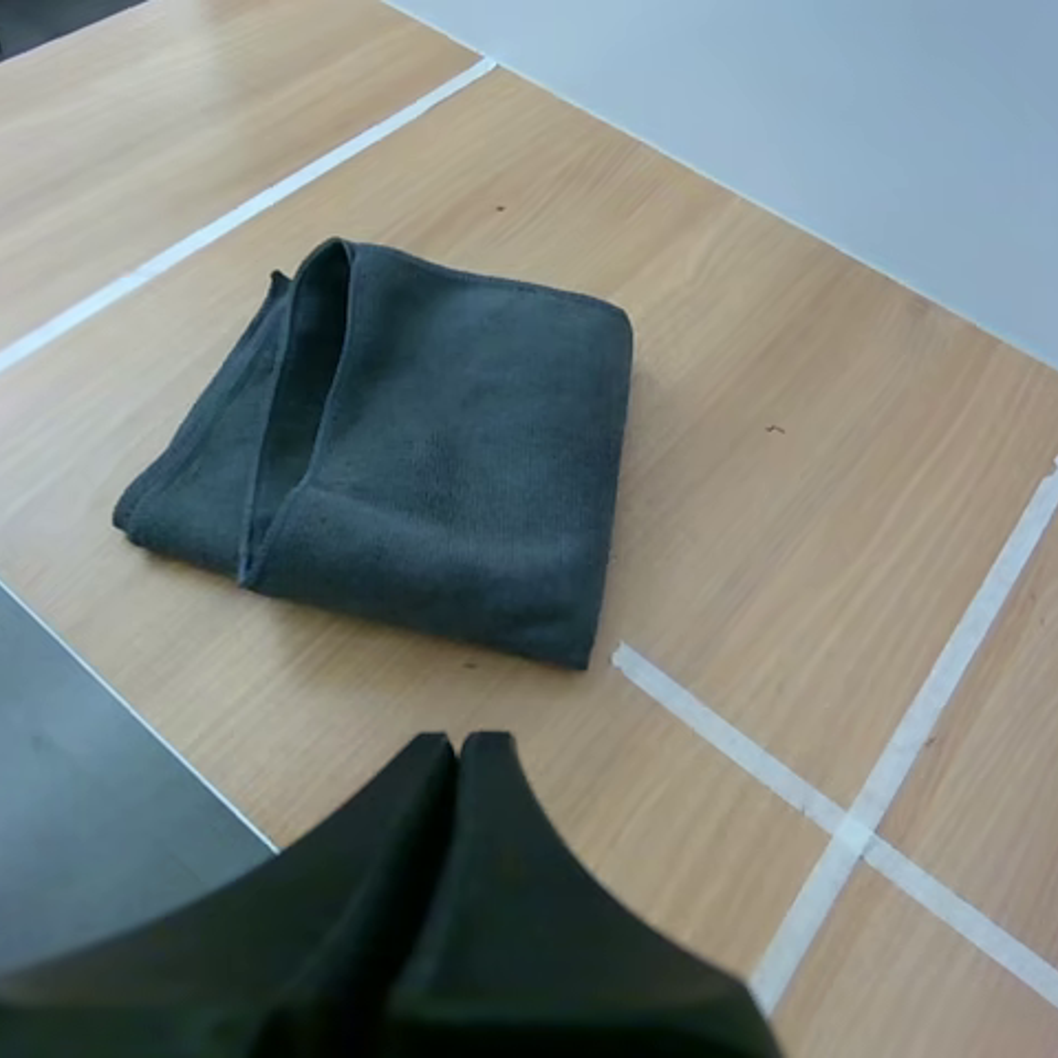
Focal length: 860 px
Test: the dark grey cloth towel width greater than 93 mm? True or false?

true

Tell me the distance from the viewpoint to the dark grey cloth towel. A rough figure will do.

Somewhere near 365 mm.

